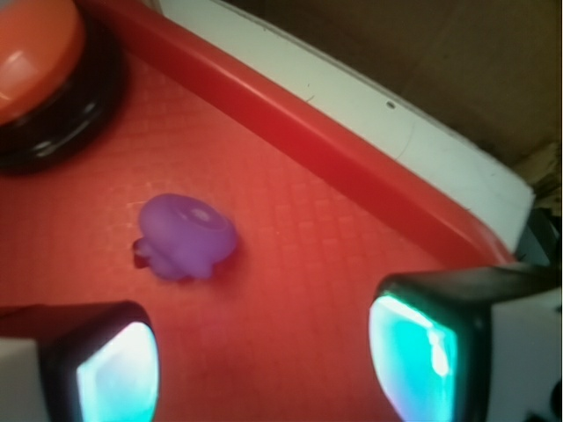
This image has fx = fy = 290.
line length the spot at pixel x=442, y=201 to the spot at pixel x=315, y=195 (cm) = 5
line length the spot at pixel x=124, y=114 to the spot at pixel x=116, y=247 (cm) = 6
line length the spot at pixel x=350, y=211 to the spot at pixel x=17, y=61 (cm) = 14
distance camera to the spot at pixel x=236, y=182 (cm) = 12
